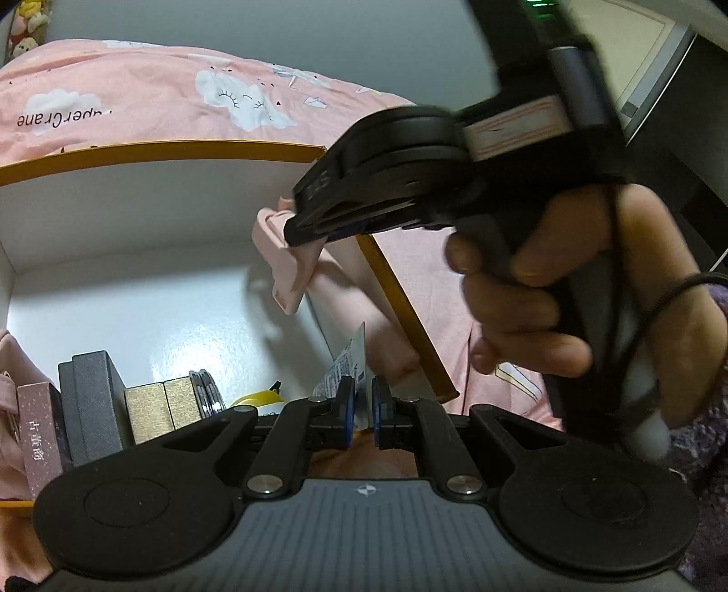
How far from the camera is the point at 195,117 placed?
42.7 cm

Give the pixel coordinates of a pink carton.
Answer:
(39, 437)

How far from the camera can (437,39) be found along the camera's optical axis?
1607mm

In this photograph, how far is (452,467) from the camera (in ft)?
0.21

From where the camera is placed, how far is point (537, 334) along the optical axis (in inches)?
4.48

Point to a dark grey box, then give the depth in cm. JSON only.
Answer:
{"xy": [92, 400], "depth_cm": 12.5}

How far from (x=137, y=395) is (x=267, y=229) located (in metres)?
0.15

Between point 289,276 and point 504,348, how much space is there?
14.8cm

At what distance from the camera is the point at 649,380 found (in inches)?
3.54

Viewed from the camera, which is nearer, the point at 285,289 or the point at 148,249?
the point at 285,289

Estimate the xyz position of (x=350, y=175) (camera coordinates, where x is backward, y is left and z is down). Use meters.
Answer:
(-0.107, 0.005, -0.042)

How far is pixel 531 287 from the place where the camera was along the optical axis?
0.371ft

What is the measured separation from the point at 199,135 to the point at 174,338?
1.108 feet

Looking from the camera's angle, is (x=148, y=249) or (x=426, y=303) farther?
(x=426, y=303)

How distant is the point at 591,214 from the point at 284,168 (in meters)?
0.24

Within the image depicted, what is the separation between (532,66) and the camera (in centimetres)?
7.2

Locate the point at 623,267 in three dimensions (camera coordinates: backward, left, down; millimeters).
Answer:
(-93, -90, -13)

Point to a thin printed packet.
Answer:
(347,368)

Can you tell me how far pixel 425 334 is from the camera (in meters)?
0.20

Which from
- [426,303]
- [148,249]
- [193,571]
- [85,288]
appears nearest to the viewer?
[193,571]

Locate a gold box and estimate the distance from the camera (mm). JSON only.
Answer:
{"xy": [164, 405], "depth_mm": 158}
